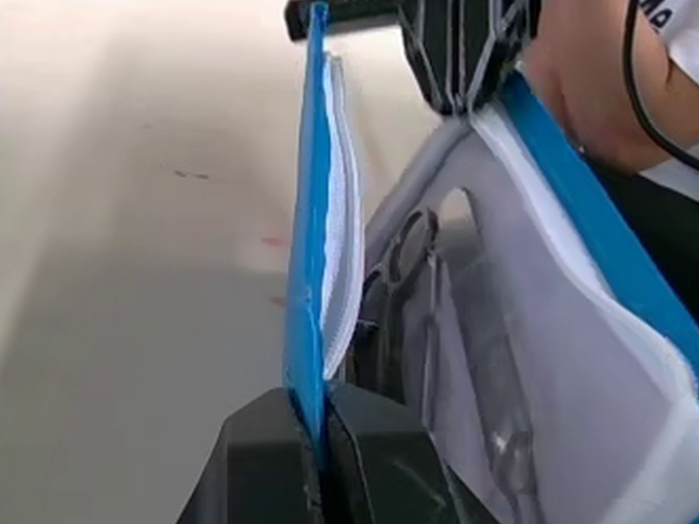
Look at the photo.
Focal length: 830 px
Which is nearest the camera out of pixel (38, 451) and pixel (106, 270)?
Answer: pixel (38, 451)
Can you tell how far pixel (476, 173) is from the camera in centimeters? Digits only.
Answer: 19.7
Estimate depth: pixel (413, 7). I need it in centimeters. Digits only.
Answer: 22.8
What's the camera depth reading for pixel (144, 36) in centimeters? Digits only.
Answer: 41.4
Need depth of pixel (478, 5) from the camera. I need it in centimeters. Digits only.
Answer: 21.8
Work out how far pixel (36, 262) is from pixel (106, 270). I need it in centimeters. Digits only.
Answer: 2.0
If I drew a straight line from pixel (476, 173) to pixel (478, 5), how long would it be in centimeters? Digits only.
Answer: 4.9
